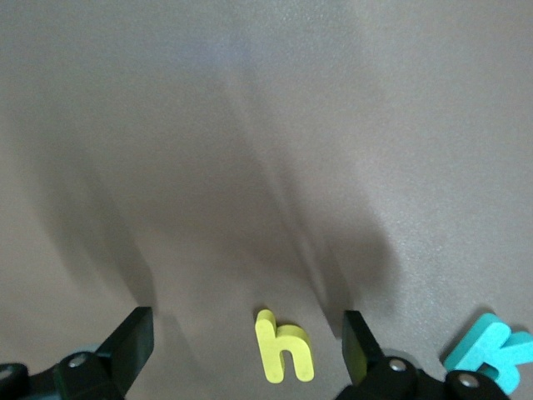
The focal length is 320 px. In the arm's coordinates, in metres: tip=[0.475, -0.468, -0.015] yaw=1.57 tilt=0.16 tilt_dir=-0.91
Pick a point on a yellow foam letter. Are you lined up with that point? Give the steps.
Yellow foam letter: pixel (289, 337)
Going straight down, the gripper lands at: (248, 325)
Error right in the picture ≈ 0.022 m
Error up in the picture ≈ 0.004 m
Picture right, in the arm's axes = (cos(yaw), sin(yaw)) = (cos(1.57), sin(1.57)) = (0.001, 1.000)
Picture up, in the arm's axes = (-sin(yaw), cos(yaw)) = (-1.000, 0.001)
Move = error right * picture right + error up * picture up = 0.022 * (0.001, 1.000) + 0.004 * (-1.000, 0.001) = (-0.004, 0.022) m
New position = tip + move = (0.475, -0.468) + (-0.004, 0.022) = (0.471, -0.446) m
Distance to move = sqrt((-0.004)^2 + 0.022^2) = 0.022 m
Lined up (within 0.02 m)? 0.022 >= 0.02, so no
